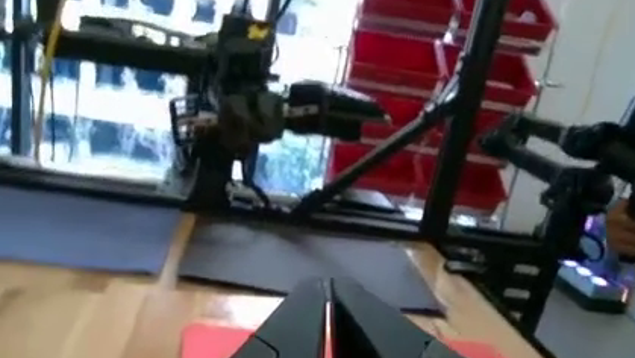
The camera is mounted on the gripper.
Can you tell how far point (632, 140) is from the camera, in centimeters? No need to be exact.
I'd estimate 63 cm.

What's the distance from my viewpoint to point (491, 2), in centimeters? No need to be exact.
Its depth is about 72 cm.

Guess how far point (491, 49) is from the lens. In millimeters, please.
Estimated at 732 mm.

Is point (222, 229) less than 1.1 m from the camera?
yes

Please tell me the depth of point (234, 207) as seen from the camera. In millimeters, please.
It's about 717 mm away.

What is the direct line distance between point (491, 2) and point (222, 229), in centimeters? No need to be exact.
They're about 49 cm apart.

